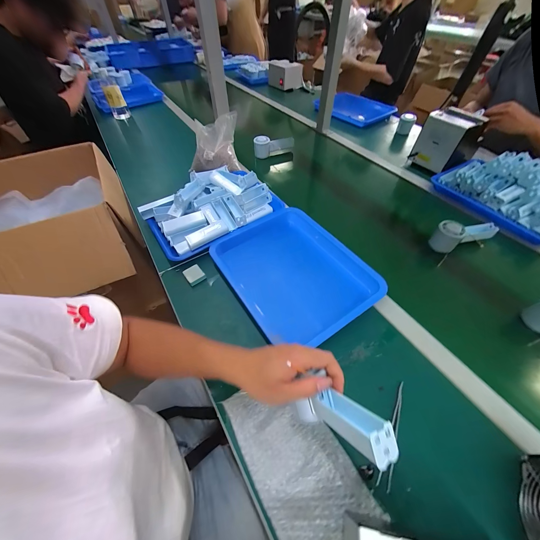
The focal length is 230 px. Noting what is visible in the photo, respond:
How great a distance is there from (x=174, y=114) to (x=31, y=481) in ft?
5.280

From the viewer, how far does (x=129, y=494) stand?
0.827 ft

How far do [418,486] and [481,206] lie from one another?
698 millimetres

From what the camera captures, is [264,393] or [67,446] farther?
[264,393]

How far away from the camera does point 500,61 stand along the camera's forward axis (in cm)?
93.8

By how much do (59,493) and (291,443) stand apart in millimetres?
269

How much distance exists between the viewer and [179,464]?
0.370 meters

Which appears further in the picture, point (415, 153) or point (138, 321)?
point (415, 153)

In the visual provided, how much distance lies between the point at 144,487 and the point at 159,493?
3.4cm

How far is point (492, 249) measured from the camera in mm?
644

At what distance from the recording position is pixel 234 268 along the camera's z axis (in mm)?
579

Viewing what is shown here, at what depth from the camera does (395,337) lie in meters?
0.443

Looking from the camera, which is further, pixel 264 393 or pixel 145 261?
pixel 145 261

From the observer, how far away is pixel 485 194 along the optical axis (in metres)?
0.644

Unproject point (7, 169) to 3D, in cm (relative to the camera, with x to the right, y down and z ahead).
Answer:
(-106.6, -40.9, 94.7)

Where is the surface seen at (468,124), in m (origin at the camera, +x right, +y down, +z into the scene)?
(0.577, -0.424, 0.679)

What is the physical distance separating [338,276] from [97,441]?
1.564 feet

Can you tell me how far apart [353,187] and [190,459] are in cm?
118.9

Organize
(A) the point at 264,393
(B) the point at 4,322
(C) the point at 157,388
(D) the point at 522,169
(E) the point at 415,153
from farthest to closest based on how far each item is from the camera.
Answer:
(E) the point at 415,153 → (D) the point at 522,169 → (C) the point at 157,388 → (A) the point at 264,393 → (B) the point at 4,322

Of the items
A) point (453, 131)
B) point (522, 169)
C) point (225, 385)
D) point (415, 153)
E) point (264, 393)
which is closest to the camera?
point (264, 393)

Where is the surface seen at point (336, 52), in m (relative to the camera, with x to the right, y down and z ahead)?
(0.229, -0.753, 0.811)

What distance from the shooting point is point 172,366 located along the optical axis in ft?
1.171

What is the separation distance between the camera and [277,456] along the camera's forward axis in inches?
13.29
